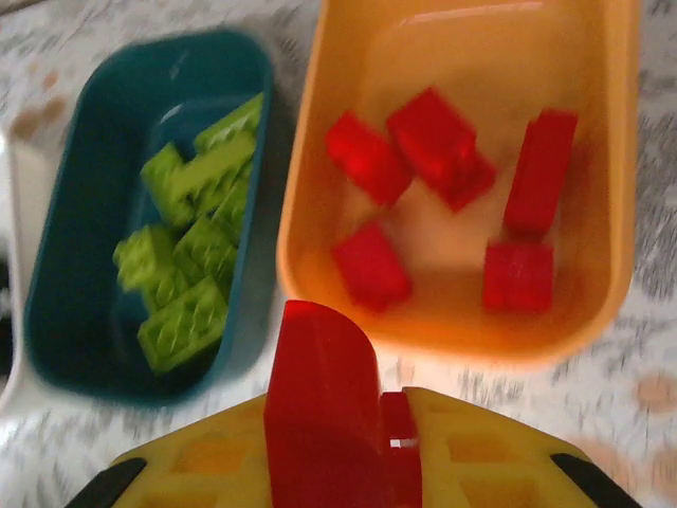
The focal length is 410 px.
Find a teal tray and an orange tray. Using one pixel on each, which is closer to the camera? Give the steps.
Teal tray: at (159, 92), depth ≈ 32.9 cm
Orange tray: at (506, 58), depth ≈ 26.6 cm
Compare the depths: 26.6 < 32.9
Closer to the camera: orange tray
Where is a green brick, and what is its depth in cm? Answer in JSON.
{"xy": [159, 171], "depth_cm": 32.7}
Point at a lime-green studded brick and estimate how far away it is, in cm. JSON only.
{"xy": [180, 332], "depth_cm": 26.2}
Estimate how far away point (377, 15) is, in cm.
28.1
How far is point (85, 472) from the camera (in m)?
0.310
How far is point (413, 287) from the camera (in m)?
0.255
